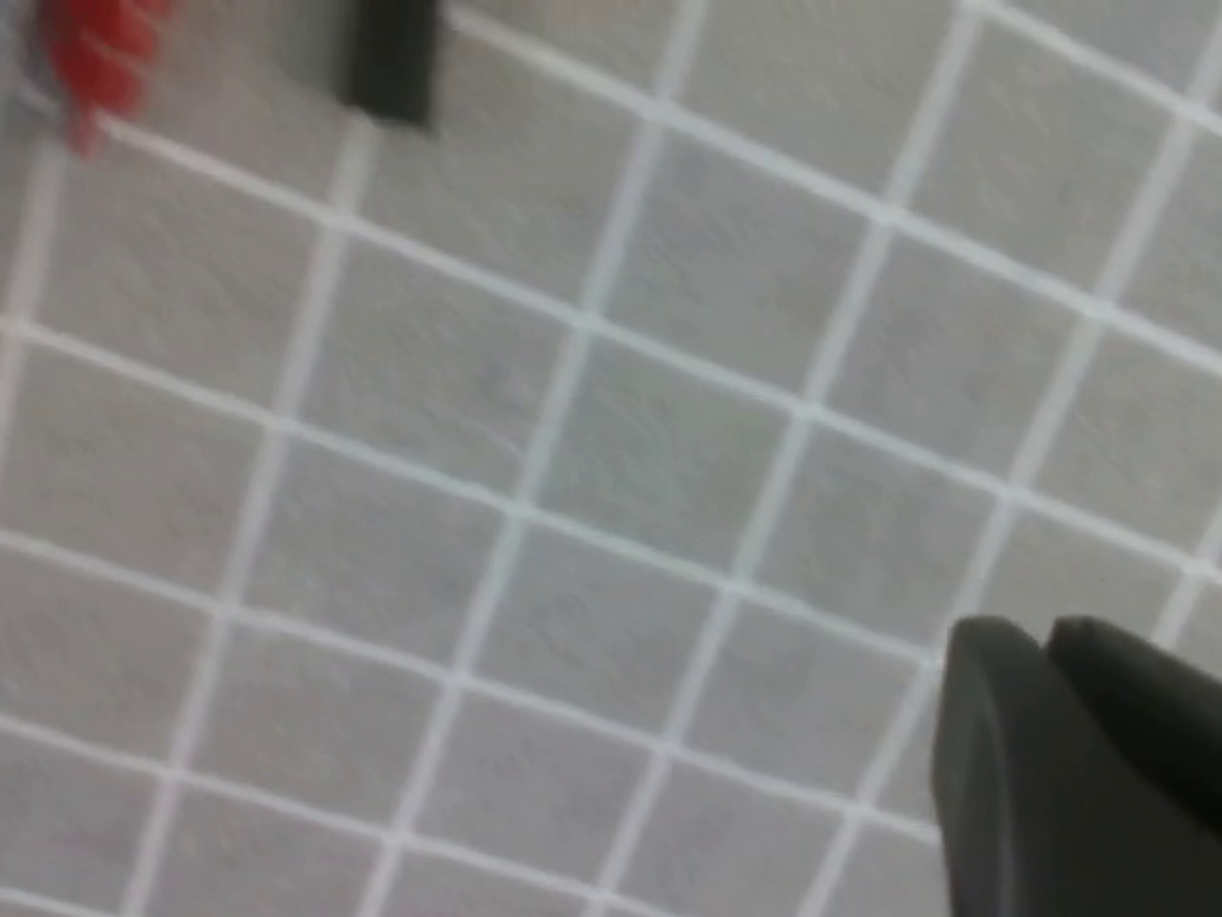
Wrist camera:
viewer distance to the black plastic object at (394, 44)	20.4 cm
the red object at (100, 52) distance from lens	19.8 cm
